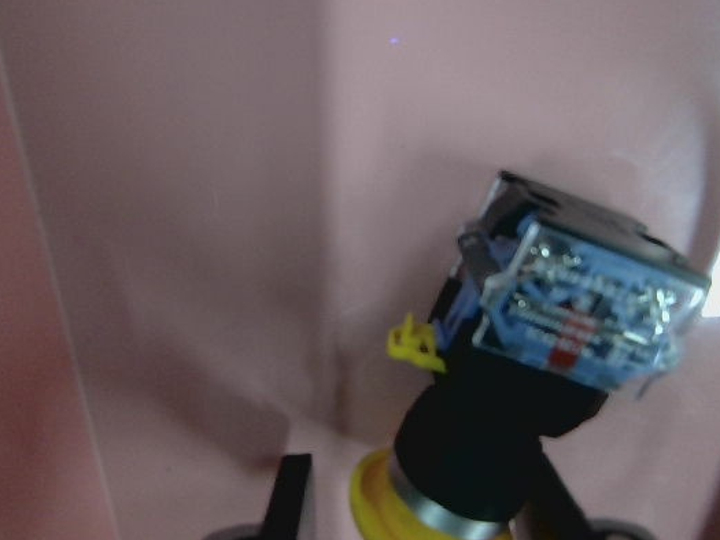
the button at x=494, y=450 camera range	11 cm
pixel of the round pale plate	not found
